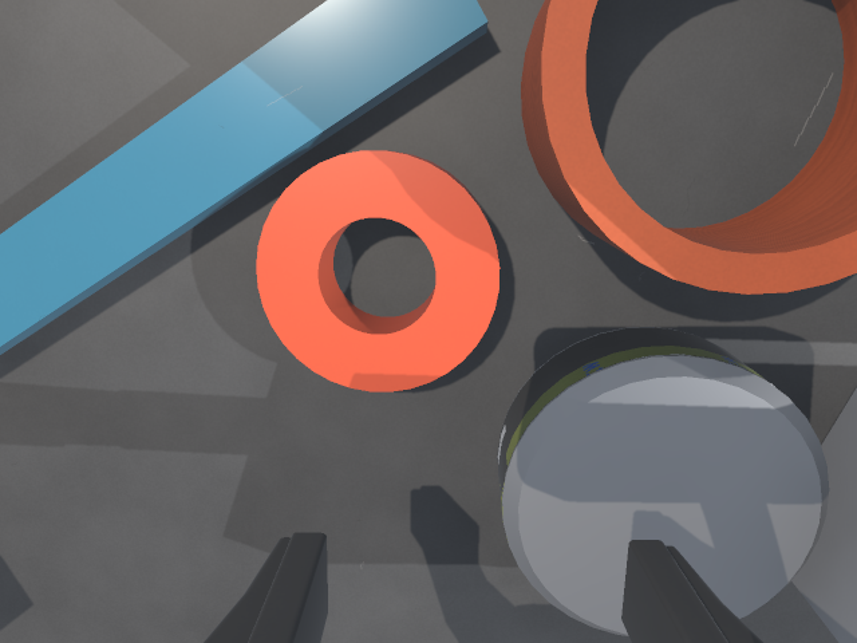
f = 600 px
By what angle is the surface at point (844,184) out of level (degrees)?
90°
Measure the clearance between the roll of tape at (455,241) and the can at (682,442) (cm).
2 cm
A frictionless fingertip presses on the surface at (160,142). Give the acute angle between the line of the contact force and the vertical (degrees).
0°
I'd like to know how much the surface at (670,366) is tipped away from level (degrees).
45°
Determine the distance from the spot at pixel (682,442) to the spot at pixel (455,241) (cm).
8 cm
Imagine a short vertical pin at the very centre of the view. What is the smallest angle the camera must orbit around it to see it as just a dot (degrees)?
16°
